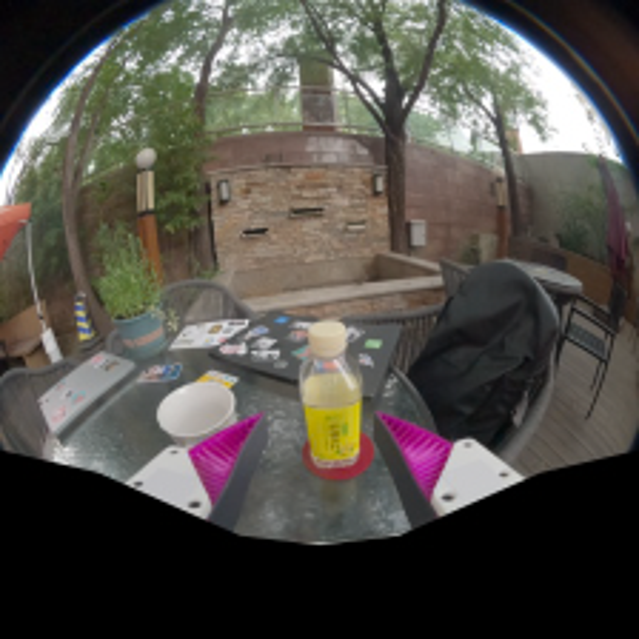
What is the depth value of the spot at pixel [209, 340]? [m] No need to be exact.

Roughly 0.5 m

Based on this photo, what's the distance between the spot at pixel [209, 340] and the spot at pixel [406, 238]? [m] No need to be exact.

Roughly 3.5 m

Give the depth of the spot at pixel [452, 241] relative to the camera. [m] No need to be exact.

Roughly 3.6 m

